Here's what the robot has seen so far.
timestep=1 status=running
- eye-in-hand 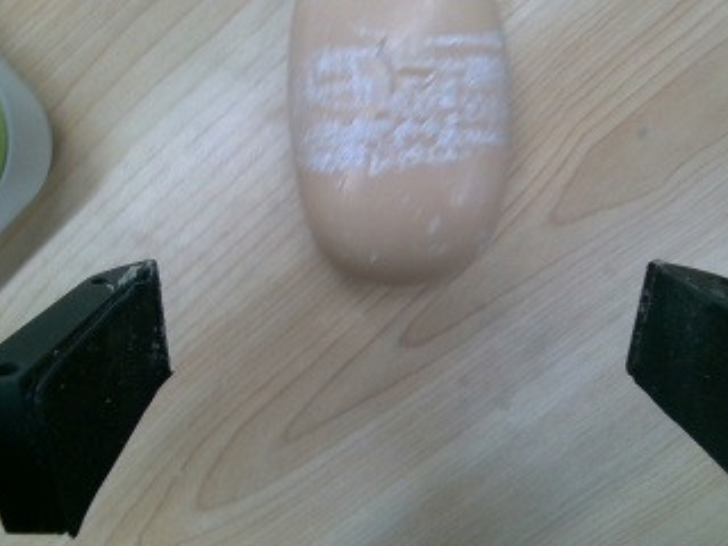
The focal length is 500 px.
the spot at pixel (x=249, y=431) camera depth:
16.3cm
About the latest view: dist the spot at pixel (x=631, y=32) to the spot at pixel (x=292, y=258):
11.9cm
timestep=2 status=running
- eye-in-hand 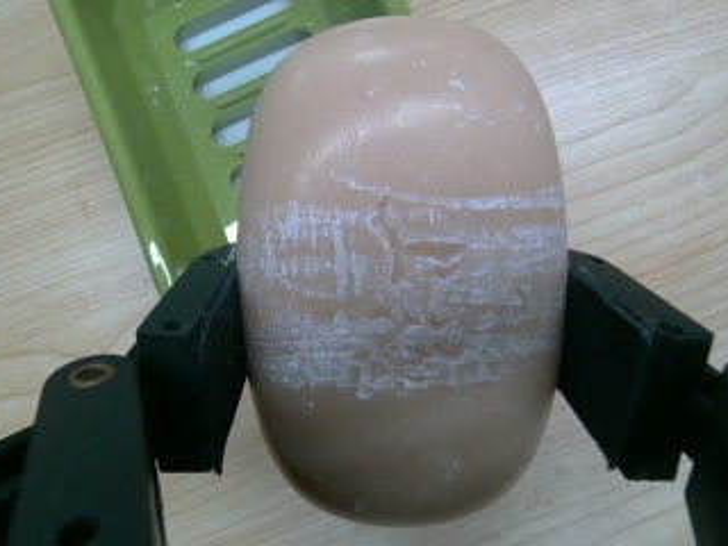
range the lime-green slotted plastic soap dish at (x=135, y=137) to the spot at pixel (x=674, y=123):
17.1cm
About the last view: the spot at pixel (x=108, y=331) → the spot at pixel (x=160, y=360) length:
12.0cm
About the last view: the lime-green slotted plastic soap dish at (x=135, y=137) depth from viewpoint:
14.3cm
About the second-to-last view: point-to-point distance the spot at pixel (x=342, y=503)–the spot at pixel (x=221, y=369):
6.1cm
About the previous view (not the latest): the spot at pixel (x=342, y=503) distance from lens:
16.6cm
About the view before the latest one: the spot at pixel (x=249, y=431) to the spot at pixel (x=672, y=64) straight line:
17.1cm
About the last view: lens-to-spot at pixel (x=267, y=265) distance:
6.9cm
